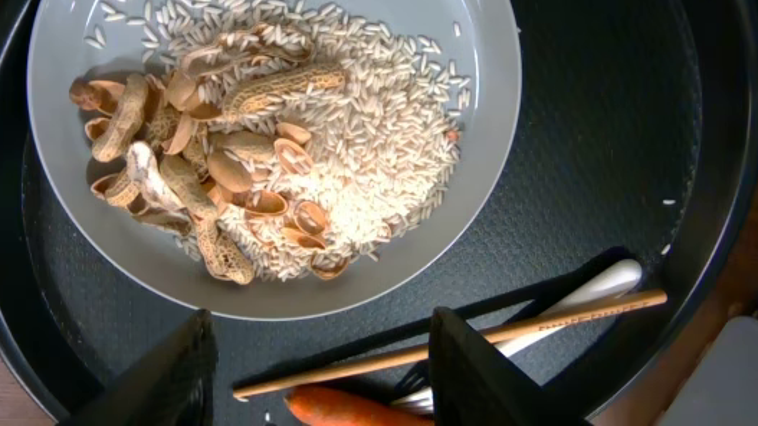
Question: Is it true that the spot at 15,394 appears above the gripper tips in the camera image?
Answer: no

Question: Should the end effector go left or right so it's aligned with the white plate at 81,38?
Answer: left

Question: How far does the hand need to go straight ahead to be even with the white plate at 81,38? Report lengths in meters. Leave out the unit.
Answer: 0.10

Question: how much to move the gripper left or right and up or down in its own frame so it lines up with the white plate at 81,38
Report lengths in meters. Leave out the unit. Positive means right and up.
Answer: -0.09, 0.04

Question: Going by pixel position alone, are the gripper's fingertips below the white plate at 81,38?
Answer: yes

